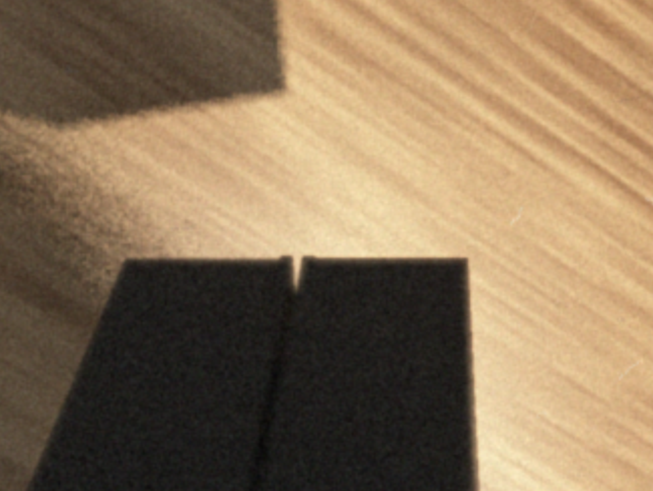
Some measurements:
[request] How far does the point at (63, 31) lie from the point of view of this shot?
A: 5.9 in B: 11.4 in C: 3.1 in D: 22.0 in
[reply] A
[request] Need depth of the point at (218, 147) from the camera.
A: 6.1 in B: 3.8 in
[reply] A
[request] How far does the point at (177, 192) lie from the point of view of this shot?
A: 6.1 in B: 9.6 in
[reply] A
